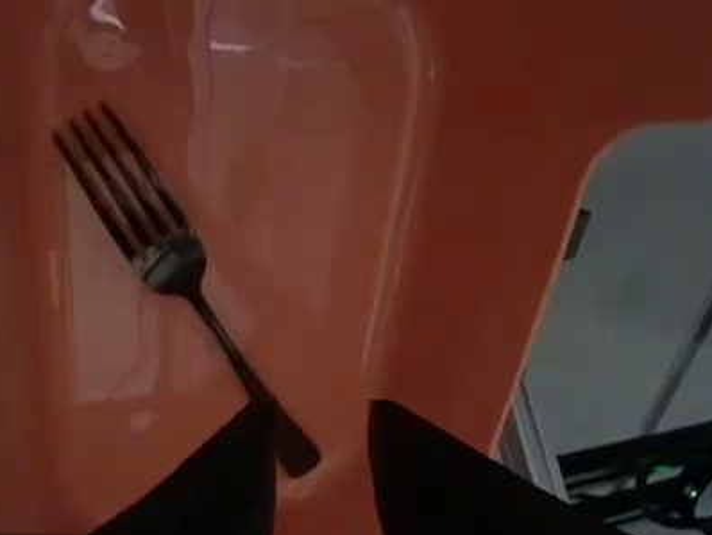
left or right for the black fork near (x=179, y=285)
left

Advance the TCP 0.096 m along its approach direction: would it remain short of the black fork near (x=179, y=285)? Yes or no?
yes

